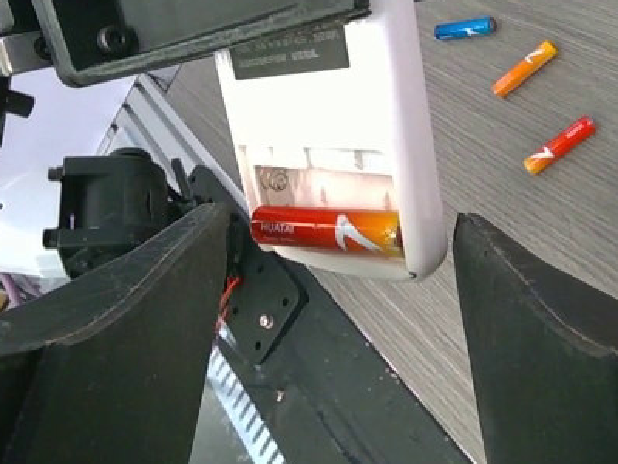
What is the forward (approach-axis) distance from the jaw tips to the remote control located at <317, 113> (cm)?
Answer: 0.6 centimeters
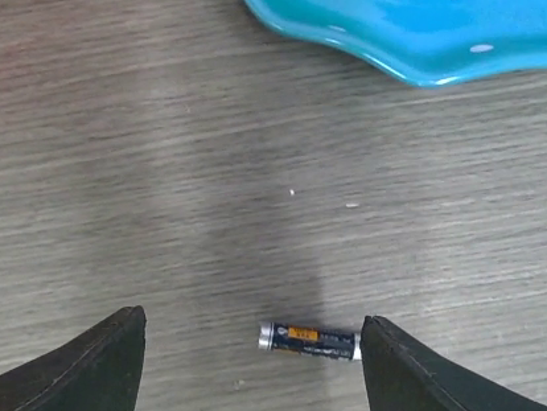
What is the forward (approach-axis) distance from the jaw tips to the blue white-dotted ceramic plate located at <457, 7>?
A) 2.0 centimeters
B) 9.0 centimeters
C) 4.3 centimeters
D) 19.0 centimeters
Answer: B
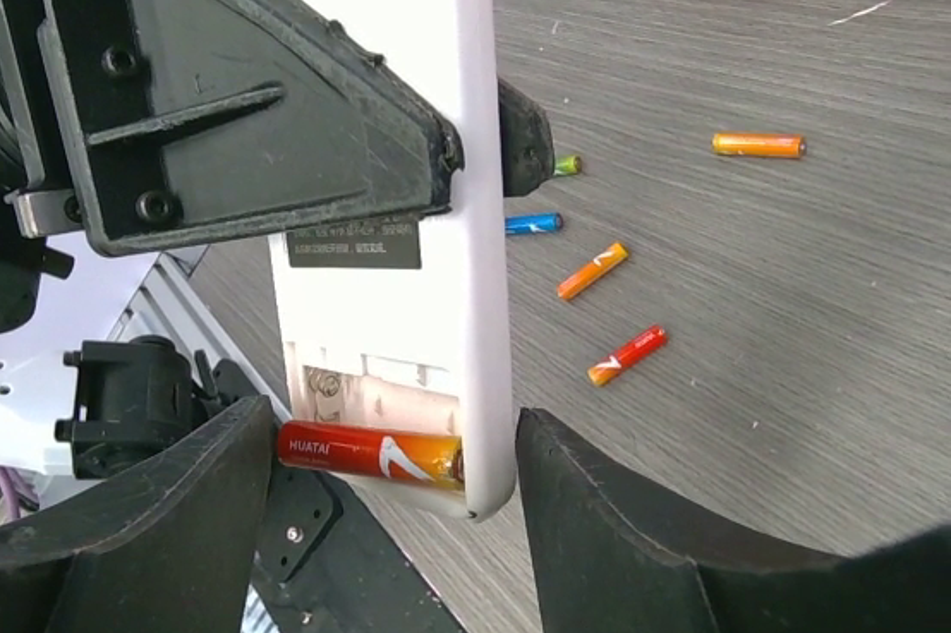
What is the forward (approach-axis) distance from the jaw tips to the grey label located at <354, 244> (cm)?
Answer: 0.9 centimeters
